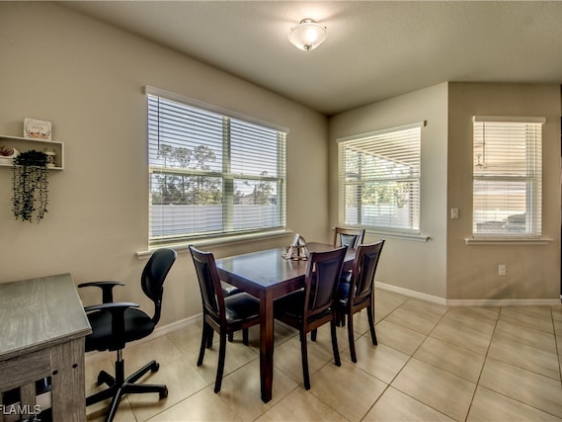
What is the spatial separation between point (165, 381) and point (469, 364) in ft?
7.62

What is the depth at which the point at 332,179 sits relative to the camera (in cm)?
427

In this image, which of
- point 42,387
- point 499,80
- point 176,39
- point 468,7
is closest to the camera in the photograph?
point 42,387

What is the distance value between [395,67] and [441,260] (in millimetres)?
2330

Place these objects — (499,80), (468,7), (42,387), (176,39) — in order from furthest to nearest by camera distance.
(499,80), (176,39), (468,7), (42,387)

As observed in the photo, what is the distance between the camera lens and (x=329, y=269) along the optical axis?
1.84 metres

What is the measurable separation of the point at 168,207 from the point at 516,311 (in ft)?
13.1

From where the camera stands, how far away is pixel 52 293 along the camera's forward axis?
1.58 metres

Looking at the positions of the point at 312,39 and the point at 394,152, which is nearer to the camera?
the point at 312,39

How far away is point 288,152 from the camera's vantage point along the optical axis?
11.9 ft

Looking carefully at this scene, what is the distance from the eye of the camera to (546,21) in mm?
1944

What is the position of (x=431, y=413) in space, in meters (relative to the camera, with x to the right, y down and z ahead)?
(0.92, 1.24, 1.52)

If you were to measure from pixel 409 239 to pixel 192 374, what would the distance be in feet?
9.66

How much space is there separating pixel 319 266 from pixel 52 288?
1716 millimetres

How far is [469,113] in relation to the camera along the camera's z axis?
3.00 metres

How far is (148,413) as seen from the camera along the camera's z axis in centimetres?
158

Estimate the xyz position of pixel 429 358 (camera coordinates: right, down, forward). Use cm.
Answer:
(122, 121, 205)

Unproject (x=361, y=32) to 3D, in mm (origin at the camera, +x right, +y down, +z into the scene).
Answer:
(696, -1523, 2146)

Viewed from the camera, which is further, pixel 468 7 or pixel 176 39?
pixel 176 39

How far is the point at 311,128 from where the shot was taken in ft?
13.1

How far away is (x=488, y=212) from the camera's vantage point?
10.1ft

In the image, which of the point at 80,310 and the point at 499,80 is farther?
the point at 499,80

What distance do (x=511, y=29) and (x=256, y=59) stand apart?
224 centimetres
